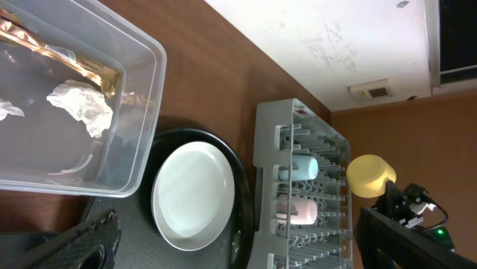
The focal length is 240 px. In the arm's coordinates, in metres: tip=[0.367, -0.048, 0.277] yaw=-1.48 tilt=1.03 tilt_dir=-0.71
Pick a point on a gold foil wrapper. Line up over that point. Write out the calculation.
Gold foil wrapper: at (103, 75)
Going straight down, the gripper lands at: (71, 195)
Gap right in the picture ≈ 0.034 m
Gap up in the picture ≈ 0.146 m
Picture right, in the arm's axes = (cos(yaw), sin(yaw)) = (cos(-1.48), sin(-1.48)) = (0.091, -0.996)
Picture up, in the arm's axes = (-sin(yaw), cos(yaw)) = (0.996, 0.091)
Move = gap right · picture right + gap up · picture up = 0.034 · (0.091, -0.996) + 0.146 · (0.996, 0.091) = (0.149, -0.021) m
Goal = tip + move = (0.367, -0.048) + (0.149, -0.021) = (0.516, -0.069) m
Distance to move = √(0.149² + (-0.021)²) = 0.150 m
Already lined up (within 0.02 m)? 0.150 ≥ 0.02, so no
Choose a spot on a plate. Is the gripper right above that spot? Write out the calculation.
Plate: at (192, 187)
Going straight down, the gripper lands at: (71, 195)
Gap right in the picture ≈ 0.219 m
Gap up in the picture ≈ 0.001 m
Picture right, in the arm's axes = (cos(yaw), sin(yaw)) = (cos(-1.48), sin(-1.48)) = (0.091, -0.996)
Picture up, in the arm's axes = (-sin(yaw), cos(yaw)) = (0.996, 0.091)
Move = gap right · picture right + gap up · picture up = 0.219 · (0.091, -0.996) + 0.001 · (0.996, 0.091) = (0.021, -0.218) m
Goal = tip + move = (0.367, -0.048) + (0.021, -0.218) = (0.388, -0.266) m
Distance to move = √(0.021² + (-0.218)²) = 0.219 m
Lined up (within 0.02 m)? 0.219 ≥ 0.02, so no
